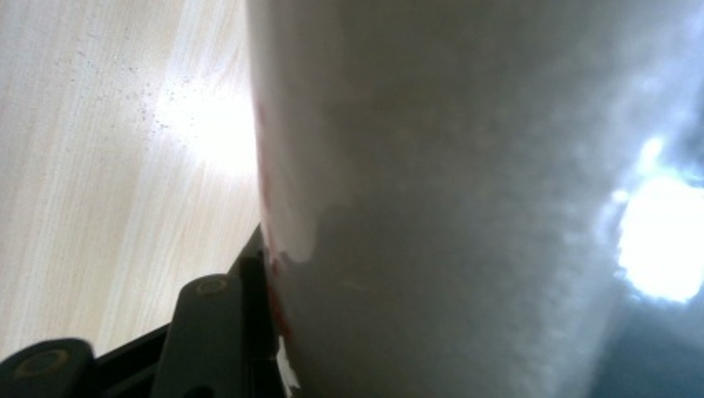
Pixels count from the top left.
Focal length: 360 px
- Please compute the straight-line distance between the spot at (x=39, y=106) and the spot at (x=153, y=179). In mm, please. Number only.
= 84
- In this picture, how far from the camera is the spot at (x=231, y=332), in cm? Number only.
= 6.1
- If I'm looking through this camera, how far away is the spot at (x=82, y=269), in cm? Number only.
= 18.0
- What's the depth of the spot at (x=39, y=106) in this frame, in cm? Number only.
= 13.9
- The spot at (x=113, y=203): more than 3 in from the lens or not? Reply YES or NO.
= YES
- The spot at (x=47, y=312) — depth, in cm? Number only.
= 16.5
